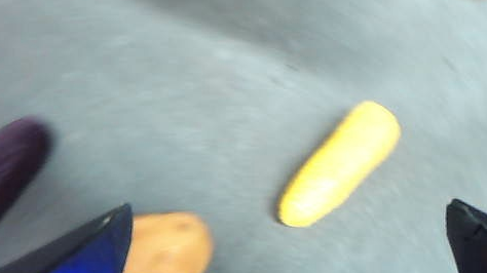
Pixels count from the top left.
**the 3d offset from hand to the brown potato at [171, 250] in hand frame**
left 78 mm, down 113 mm, forward 142 mm

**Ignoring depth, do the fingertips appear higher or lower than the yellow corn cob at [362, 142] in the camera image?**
lower

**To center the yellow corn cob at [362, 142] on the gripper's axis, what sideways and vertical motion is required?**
right 58 mm, down 77 mm

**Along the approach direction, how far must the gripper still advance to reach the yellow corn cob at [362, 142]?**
238 mm

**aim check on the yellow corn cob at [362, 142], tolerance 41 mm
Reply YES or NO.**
NO

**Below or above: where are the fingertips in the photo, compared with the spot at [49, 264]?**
above

